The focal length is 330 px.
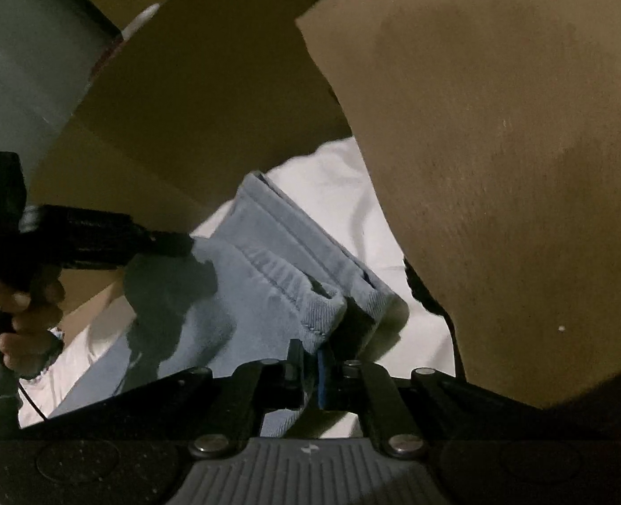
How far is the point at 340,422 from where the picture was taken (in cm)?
15.2

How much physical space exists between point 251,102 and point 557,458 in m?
0.304

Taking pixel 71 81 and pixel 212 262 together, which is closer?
pixel 212 262

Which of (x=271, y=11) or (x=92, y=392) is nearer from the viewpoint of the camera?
(x=271, y=11)

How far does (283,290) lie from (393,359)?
6.7cm

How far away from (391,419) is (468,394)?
2.3cm

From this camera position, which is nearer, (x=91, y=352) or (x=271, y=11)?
(x=271, y=11)

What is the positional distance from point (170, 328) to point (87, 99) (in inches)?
8.81

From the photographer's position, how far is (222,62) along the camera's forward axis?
0.771ft

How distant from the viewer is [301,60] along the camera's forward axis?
244mm

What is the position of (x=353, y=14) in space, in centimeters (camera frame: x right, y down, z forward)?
(1.9, -11.1, 12.4)

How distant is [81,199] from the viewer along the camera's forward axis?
34.2 centimetres

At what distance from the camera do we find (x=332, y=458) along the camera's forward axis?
51mm

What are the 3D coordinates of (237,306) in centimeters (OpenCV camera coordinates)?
(-4.5, 3.3, 19.8)

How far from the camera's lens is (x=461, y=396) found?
7.2cm

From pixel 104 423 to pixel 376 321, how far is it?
13.0cm

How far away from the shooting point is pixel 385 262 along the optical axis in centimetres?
19.5

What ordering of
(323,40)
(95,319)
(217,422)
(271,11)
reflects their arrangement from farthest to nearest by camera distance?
(95,319) → (271,11) → (323,40) → (217,422)

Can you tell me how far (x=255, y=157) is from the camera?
0.321m

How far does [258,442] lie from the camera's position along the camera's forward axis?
5.5cm

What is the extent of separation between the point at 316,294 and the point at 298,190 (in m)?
0.142

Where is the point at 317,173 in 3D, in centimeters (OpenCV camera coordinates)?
(0.5, -6.7, 27.6)

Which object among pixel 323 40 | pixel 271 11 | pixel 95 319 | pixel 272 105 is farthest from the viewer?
pixel 95 319
